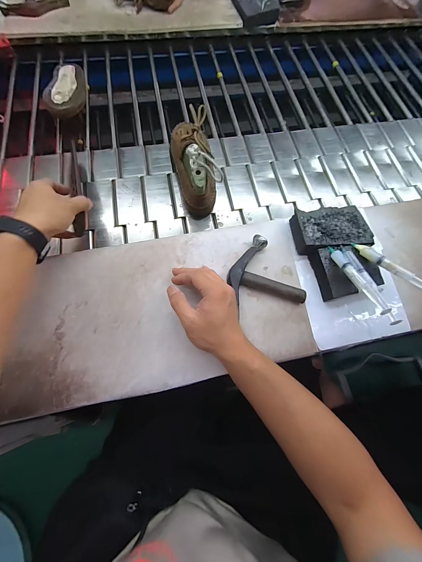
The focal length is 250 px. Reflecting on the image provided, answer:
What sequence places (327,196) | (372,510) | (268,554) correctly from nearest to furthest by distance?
(372,510) < (268,554) < (327,196)

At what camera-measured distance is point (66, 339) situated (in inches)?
14.81

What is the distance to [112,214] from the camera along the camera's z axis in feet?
1.722

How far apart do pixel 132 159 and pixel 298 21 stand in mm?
736

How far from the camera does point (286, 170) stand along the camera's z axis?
1.993ft

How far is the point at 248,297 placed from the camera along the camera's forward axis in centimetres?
42.7

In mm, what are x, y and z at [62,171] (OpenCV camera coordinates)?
(-347, -254, 558)

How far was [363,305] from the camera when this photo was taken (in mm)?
435

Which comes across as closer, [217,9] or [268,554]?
[268,554]

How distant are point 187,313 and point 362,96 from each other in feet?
2.955

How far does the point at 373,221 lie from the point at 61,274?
1.959 ft

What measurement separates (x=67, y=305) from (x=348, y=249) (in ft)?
1.570

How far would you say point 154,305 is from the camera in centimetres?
41.2

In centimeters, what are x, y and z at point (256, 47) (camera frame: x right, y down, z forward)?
(14.6, -76.2, 78.7)

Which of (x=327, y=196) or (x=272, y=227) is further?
(x=327, y=196)

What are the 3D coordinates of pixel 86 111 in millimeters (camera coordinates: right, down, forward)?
(-321, -438, 618)

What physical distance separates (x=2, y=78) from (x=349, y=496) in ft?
3.730

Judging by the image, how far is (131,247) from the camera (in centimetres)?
44.5

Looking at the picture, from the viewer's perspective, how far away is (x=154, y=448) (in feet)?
1.559

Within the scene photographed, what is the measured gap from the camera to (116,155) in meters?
0.581

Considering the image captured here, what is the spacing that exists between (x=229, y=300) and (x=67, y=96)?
1.981ft

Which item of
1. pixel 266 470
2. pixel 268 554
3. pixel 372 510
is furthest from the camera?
pixel 266 470

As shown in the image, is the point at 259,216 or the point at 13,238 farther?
the point at 259,216
